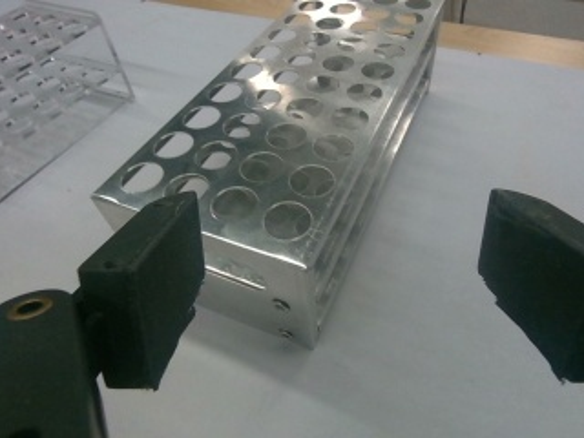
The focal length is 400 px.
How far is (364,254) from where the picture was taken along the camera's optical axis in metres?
0.231

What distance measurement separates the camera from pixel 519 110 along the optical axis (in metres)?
0.305

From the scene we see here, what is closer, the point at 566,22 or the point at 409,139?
the point at 409,139

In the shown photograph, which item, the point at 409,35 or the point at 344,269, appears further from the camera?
the point at 409,35

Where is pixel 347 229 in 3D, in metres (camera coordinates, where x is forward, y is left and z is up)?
(0.189, -0.027, -0.005)

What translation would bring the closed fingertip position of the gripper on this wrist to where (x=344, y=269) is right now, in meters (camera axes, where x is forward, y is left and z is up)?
(0.096, -0.013, -0.020)

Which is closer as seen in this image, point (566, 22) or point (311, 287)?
point (311, 287)

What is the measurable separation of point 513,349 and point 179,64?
36.5cm

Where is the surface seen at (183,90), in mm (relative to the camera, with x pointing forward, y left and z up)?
(358, 96, 115)

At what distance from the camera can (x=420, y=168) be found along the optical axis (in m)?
0.271

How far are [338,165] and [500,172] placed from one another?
153 mm

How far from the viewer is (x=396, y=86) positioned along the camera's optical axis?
20.9 cm

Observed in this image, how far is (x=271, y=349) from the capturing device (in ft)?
0.651

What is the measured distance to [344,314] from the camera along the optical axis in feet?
0.680

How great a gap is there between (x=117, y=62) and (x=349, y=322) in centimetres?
27.6

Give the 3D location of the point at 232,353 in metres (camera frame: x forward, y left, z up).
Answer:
(0.199, 0.029, -0.067)

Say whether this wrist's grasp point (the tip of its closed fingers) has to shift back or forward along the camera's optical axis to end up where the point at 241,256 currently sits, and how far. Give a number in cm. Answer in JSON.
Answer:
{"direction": "forward", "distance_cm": 4.3}

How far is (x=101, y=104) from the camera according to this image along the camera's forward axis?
33.5 centimetres

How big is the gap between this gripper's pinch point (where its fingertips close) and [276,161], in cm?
7.7

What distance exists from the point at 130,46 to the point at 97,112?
128 millimetres

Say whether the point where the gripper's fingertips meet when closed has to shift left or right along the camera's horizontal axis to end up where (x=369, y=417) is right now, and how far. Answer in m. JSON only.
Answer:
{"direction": "right", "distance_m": 0.020}

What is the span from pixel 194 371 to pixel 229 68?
167 millimetres

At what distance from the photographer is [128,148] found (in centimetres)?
31.1

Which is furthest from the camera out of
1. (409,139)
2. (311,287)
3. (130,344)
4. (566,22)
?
(566,22)

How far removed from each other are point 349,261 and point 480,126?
167mm

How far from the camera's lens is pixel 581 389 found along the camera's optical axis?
0.172m

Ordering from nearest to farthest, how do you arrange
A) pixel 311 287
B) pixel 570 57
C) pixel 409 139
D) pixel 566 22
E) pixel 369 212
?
pixel 311 287 < pixel 369 212 < pixel 409 139 < pixel 570 57 < pixel 566 22
